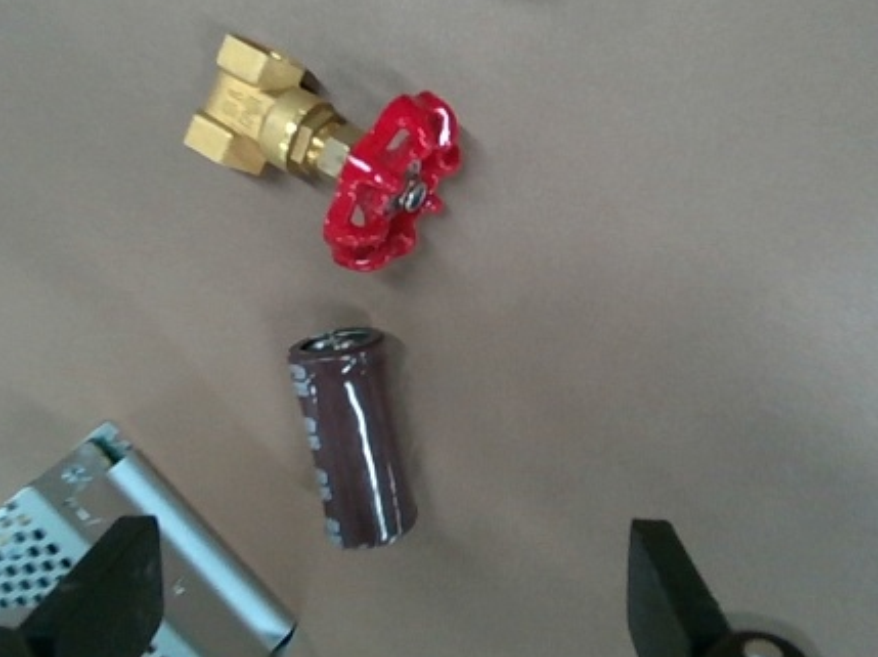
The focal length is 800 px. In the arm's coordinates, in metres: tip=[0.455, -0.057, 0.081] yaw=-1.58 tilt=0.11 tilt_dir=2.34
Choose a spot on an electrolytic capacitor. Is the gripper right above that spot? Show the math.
Electrolytic capacitor: pixel (350, 439)
Going straight down, the gripper lands at: (435, 407)
Gap right in the picture ~ -0.022 m
Gap up in the picture ~ 0.001 m
Picture right, in the arm's axes = (cos(yaw), sin(yaw)) = (cos(-1.58), sin(-1.58)) = (-0.009, -1.000)
Picture up, in the arm's axes = (-sin(yaw), cos(yaw)) = (1.000, -0.009)
Move = gap right * picture right + gap up * picture up = -0.022 * (-0.009, -1.000) + 0.001 * (1.000, -0.009) = (0.001, 0.022) m
New position = tip + move = (0.455, -0.057) + (0.001, 0.022) = (0.456, -0.035) m
Length of the move = sqrt(0.001**2 + 0.022**2) = 0.022 m
Lined up (within 0.02 m)? 0.022 >= 0.02, so no
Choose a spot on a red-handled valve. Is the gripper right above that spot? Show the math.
Red-handled valve: pixel (336, 152)
Going straight down, the gripper lands at: (435, 407)
Gap right in the picture ~ -0.023 m
Gap up in the picture ~ 0.083 m
Picture right, in the arm's axes = (cos(yaw), sin(yaw)) = (cos(-1.58), sin(-1.58)) = (-0.009, -1.000)
Picture up, in the arm's axes = (-sin(yaw), cos(yaw)) = (1.000, -0.009)
Move = gap right * picture right + gap up * picture up = -0.023 * (-0.009, -1.000) + 0.083 * (1.000, -0.009) = (0.083, 0.022) m
New position = tip + move = (0.455, -0.057) + (0.083, 0.022) = (0.538, -0.035) m
Length of the move = sqrt(0.083**2 + 0.022**2) = 0.086 m
Lined up (within 0.02 m)? 0.086 >= 0.02, so no
